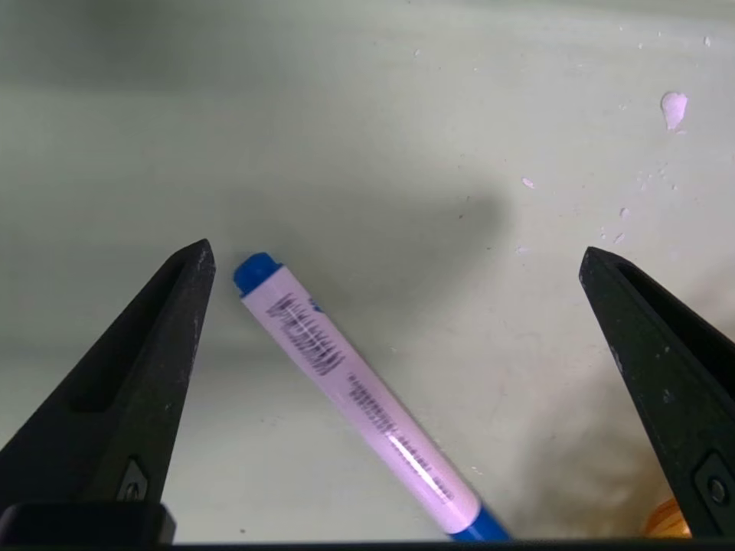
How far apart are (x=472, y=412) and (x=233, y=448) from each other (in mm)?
80

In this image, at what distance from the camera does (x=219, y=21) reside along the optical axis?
0.144 m

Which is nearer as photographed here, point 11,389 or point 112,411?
point 112,411

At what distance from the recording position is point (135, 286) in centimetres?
15.2

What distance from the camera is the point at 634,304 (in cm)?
9.9

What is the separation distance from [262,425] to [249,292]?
0.145ft

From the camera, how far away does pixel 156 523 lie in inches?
2.31

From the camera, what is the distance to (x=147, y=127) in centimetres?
14.6

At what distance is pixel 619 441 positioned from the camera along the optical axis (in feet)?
0.566

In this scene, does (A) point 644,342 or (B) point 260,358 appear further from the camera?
(B) point 260,358

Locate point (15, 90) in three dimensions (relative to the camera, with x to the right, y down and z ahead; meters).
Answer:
(-0.103, -0.054, 0.141)

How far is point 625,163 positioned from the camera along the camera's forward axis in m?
0.161

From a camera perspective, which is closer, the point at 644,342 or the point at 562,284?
the point at 644,342

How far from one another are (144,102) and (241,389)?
0.305 feet

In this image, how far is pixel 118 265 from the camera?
15.0cm

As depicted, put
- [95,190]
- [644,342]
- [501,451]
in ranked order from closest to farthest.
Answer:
[644,342]
[95,190]
[501,451]

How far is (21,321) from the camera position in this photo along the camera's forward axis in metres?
0.150

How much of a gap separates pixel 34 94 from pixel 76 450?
0.123 metres

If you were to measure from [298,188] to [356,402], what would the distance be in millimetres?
71

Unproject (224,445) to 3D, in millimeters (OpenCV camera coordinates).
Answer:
(-47, 56, 160)

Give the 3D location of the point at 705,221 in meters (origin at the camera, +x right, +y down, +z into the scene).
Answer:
(0.114, -0.018, 0.166)

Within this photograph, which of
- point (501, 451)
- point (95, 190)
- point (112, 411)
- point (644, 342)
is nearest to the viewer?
point (112, 411)

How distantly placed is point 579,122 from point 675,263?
2.31 inches
